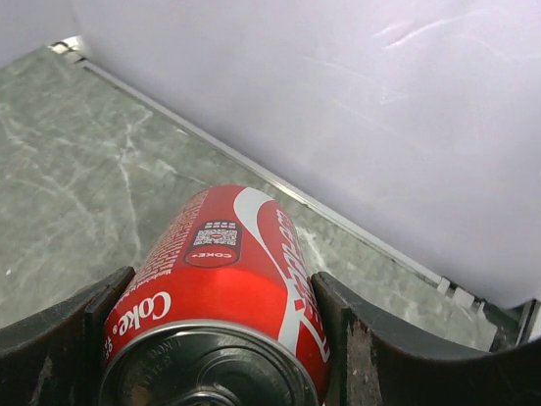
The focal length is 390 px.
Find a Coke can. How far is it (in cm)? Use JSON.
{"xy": [218, 352], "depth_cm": 9.2}
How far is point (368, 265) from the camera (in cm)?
42.3
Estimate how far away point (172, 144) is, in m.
0.49
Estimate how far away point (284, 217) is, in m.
0.17
